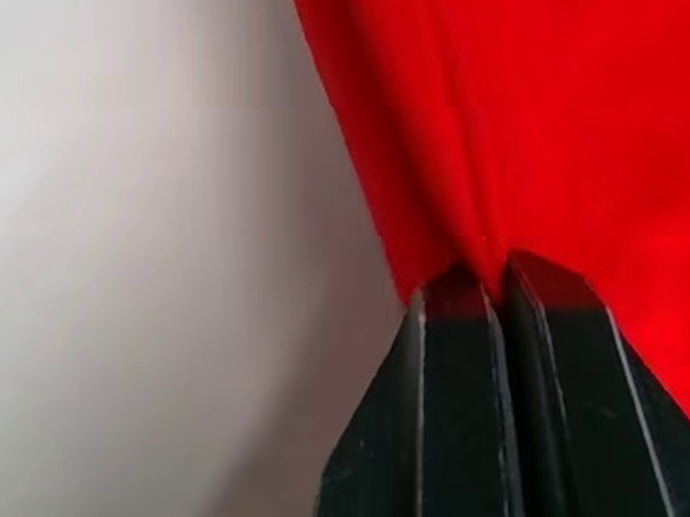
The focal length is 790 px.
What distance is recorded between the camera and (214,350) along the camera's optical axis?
0.134m

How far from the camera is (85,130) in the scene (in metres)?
0.149

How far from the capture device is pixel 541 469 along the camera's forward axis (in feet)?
0.207

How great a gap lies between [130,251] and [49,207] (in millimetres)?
16

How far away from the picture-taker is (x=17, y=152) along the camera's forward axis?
14.6cm

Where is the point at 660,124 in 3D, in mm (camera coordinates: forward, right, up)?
(155, 65, 27)

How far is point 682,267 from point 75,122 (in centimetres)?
11.3

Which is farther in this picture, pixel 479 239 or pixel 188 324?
pixel 188 324

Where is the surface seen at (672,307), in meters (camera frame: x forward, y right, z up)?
(0.131, 0.057, -0.009)

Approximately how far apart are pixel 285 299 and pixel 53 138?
52mm

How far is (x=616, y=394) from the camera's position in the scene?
65mm

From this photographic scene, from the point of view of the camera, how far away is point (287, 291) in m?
0.137

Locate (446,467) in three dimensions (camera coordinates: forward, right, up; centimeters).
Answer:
(6.1, 0.8, -1.6)

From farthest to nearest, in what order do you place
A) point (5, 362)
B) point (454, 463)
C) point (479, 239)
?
point (5, 362), point (479, 239), point (454, 463)

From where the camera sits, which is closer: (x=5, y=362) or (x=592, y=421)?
(x=592, y=421)

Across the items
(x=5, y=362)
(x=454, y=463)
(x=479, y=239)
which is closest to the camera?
(x=454, y=463)

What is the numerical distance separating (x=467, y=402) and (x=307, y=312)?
7.2cm

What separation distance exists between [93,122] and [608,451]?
0.118m

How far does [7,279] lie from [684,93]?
5.30 inches

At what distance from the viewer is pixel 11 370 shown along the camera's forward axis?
0.432 ft

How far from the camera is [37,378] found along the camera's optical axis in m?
0.132

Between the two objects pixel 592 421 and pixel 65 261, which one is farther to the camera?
pixel 65 261

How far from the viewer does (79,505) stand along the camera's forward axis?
12.5 centimetres
